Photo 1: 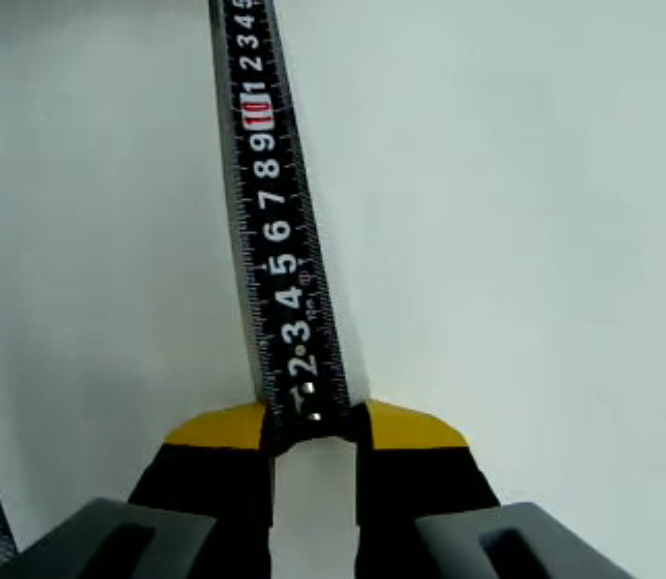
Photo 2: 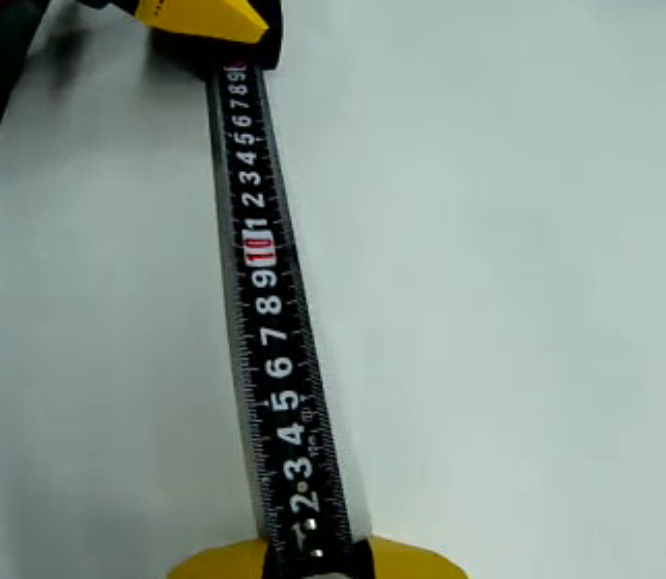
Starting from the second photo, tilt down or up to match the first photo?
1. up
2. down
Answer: 2
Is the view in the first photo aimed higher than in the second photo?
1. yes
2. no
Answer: 2
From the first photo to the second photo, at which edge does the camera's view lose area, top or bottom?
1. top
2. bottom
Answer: 2
